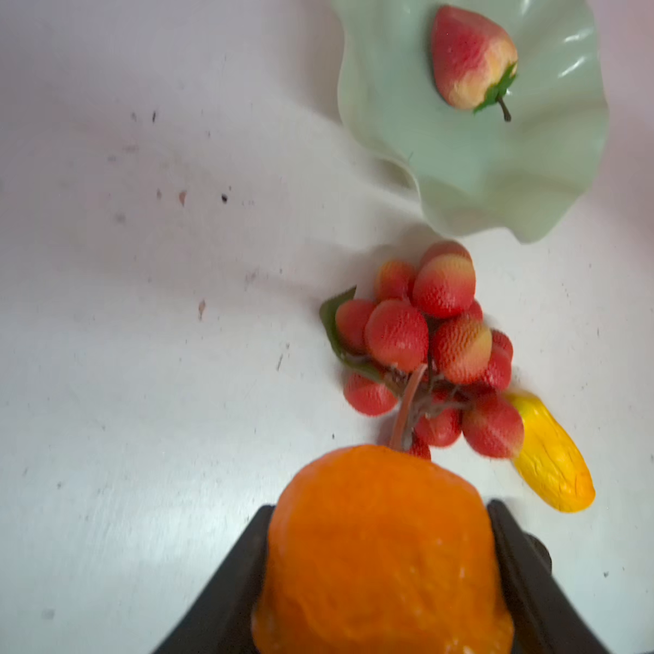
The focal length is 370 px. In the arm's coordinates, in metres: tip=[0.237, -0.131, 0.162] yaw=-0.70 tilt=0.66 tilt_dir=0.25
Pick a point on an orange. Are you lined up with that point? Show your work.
Orange: pixel (382, 575)
Where the gripper would land, going straight down: (365, 532)
Error right in the picture ≈ -0.009 m (measured parallel to the ground, though from here the point appears right of the landing spot)
Error up in the picture ≈ 0.006 m (measured parallel to the ground, though from here the point appears below the landing spot)
Picture right, in the arm's axes = (cos(yaw), sin(yaw)) = (cos(-0.70), sin(-0.70)) = (0.765, -0.644)
Picture up, in the arm's axes = (-sin(yaw), cos(yaw)) = (0.644, 0.765)
Move = error right · picture right + error up · picture up = -0.009 · (0.765, -0.644) + 0.006 · (0.644, 0.765) = (-0.003, 0.010) m
New position = tip + move = (0.237, -0.131) + (-0.003, 0.010) = (0.234, -0.121) m
Length of the move = √((-0.003)² + 0.010²) = 0.010 m
Lined up (within 0.02 m)? 0.010 < 0.02, so yes
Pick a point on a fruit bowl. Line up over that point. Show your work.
Fruit bowl: pixel (498, 173)
Where the gripper would land, going straight down: (365, 532)
Error right in the picture ≈ 0.189 m
Error up in the picture ≈ 0.180 m
Picture right, in the arm's axes = (cos(yaw), sin(yaw)) = (cos(-0.70), sin(-0.70)) = (0.765, -0.644)
Picture up, in the arm's axes = (-sin(yaw), cos(yaw)) = (0.644, 0.765)
Move = error right · picture right + error up · picture up = 0.189 · (0.765, -0.644) + 0.180 · (0.644, 0.765) = (0.261, 0.016) m
New position = tip + move = (0.237, -0.131) + (0.261, 0.016) = (0.498, -0.115) m
Length of the move = √(0.261² + 0.016²) = 0.261 m
Lined up to begin with (within 0.02 m)? 0.261 ≥ 0.02, so no
